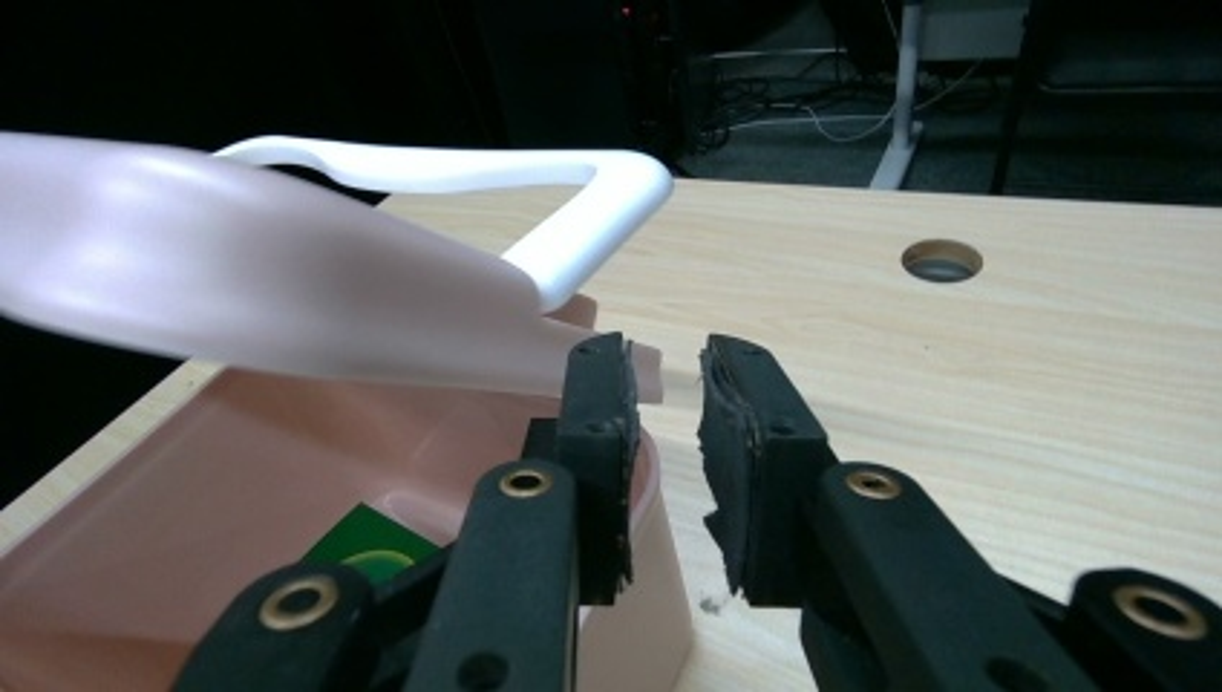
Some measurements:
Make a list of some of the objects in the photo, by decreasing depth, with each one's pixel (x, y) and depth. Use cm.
- green box: [367, 540]; 25.5 cm
- pink plastic box: [113, 592]; 25.4 cm

